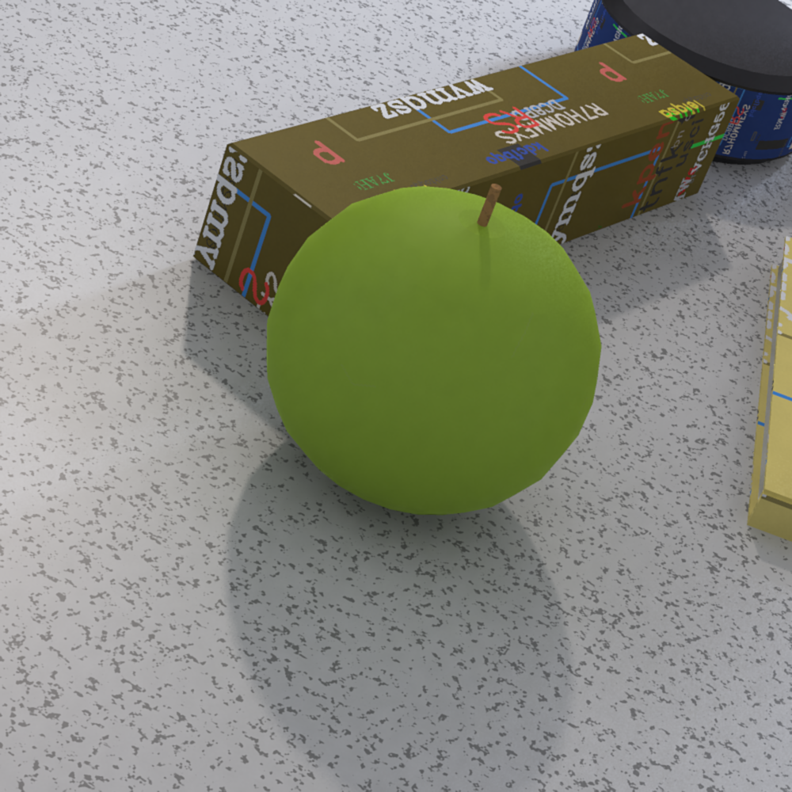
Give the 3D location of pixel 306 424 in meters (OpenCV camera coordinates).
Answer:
(-0.021, 0.007, 0.511)

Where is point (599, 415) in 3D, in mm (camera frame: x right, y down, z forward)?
(55, 5, 600)

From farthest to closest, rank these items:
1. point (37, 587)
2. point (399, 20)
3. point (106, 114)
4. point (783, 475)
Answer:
point (399, 20), point (106, 114), point (783, 475), point (37, 587)

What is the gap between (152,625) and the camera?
0.479 meters

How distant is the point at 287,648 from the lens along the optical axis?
486 mm

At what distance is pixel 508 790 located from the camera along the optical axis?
1.547ft

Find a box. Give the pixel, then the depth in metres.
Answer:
(470,136), 0.624 metres

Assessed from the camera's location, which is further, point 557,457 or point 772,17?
point 772,17

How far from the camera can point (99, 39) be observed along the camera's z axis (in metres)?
0.684

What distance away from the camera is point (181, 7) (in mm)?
719

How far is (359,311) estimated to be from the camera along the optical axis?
496 mm

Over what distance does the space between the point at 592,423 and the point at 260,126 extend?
149mm

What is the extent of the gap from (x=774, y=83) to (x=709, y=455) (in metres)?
0.181

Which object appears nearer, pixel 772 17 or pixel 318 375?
pixel 318 375

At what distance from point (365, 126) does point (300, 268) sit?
0.350ft

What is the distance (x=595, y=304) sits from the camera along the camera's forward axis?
64.7cm

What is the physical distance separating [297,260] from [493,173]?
4.29 inches

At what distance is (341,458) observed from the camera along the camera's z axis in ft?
1.668
